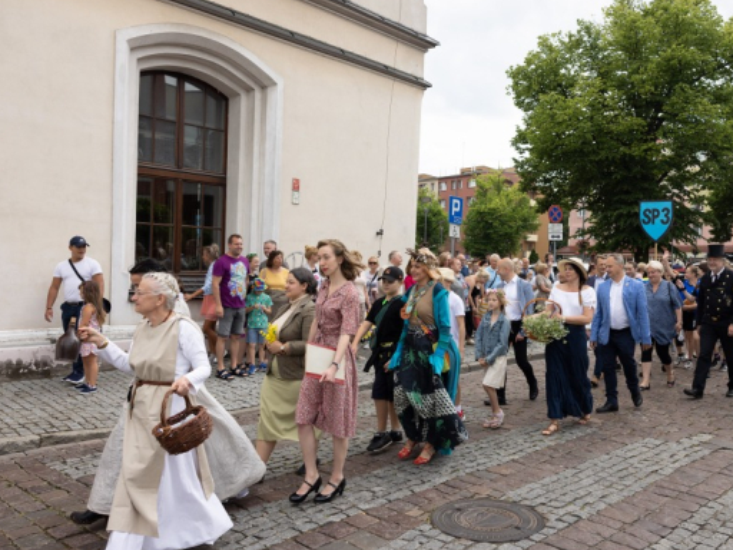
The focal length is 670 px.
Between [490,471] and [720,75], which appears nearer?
[490,471]

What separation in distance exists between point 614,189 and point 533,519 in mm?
23286

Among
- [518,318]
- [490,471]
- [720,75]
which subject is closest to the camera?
[490,471]

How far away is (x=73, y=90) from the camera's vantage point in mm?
9540

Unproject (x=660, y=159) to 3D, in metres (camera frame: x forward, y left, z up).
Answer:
(24.32, -10.95, 4.29)

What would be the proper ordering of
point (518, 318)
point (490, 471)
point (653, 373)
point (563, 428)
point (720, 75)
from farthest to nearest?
point (720, 75) > point (653, 373) > point (518, 318) > point (563, 428) > point (490, 471)

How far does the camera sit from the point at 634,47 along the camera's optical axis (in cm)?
2482

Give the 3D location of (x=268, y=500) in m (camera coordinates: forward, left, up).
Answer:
(5.03, 0.73, -1.69)

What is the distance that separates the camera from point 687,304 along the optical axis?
11.6m

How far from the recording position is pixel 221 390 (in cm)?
894

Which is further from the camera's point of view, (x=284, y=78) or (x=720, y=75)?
(x=720, y=75)

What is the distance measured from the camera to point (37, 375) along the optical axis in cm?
926

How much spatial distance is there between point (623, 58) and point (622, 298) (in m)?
19.9

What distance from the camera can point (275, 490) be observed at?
17.2 feet

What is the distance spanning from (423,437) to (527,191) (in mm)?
25447

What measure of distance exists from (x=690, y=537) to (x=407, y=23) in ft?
40.8

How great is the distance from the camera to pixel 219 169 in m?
12.3

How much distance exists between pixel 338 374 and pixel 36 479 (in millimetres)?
2681

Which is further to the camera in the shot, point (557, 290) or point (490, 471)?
point (557, 290)

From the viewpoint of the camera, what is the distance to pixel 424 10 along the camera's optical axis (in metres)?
14.8

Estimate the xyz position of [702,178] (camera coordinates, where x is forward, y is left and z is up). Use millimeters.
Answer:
(25059, -12939, 3731)

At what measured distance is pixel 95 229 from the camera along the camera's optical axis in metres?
9.85

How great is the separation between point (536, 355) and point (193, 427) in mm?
10212
